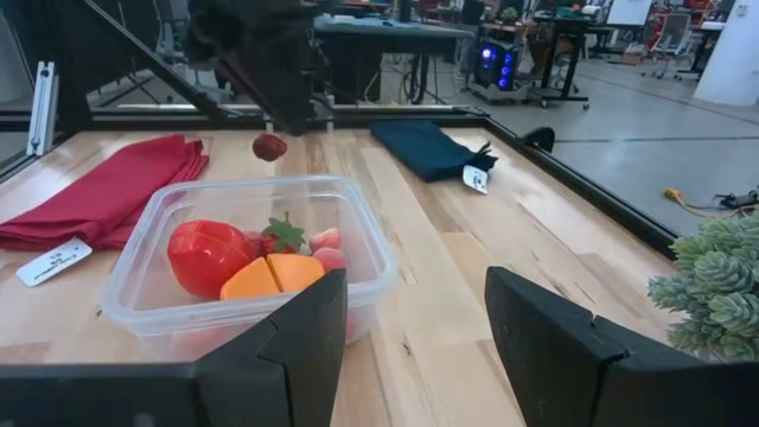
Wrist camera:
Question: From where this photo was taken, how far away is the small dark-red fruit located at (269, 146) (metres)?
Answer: 0.278m

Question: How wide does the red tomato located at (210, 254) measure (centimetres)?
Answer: 5.9cm

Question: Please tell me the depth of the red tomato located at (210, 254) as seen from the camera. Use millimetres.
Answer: 284mm

